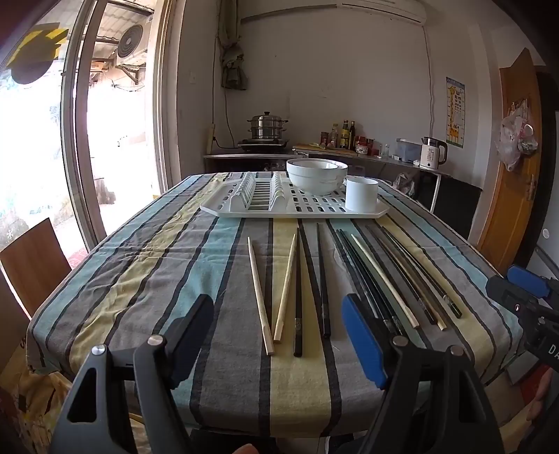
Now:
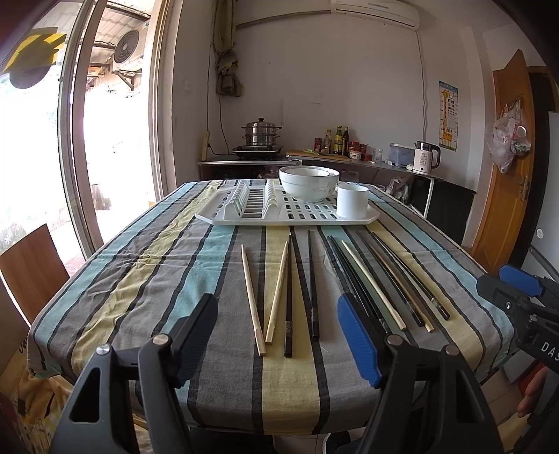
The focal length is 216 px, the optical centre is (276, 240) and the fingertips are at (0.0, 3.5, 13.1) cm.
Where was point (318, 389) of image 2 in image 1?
[329, 391]
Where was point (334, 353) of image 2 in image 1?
[346, 352]
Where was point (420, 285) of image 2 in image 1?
[431, 282]
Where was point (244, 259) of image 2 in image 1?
[250, 252]
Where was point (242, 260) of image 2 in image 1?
[248, 253]
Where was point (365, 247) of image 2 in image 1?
[375, 242]
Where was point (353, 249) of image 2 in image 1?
[363, 243]
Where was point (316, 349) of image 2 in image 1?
[327, 348]
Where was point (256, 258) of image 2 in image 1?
[264, 252]
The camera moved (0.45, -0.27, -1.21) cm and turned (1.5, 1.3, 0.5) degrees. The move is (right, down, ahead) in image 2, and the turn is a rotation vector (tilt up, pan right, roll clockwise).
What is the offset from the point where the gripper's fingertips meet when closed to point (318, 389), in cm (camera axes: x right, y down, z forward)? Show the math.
Match in image 1: (329, 391)
Lens distortion: too large to triangulate
Estimated depth ≈ 13.7 cm
Right of the camera ≈ 3.3 cm
Down from the camera ≈ 11.7 cm
From the fingertips = (right, down, depth) - fingertips = (3.3, 11.7, 13.7) - (0.0, 3.5, 13.1) = (3.3, 8.2, 0.6) cm
Between the fingers? no
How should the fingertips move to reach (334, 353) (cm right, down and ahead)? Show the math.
Match in image 1: (346, 352)
Lens distortion: too large to triangulate
Estimated depth ≈ 16.8 cm
Right of the camera ≈ 5.2 cm
Down from the camera ≈ 10.1 cm
From the fingertips = (right, down, depth) - fingertips = (5.2, 10.1, 16.8) - (0.0, 3.5, 13.1) = (5.2, 6.6, 3.7) cm
Between the fingers? no
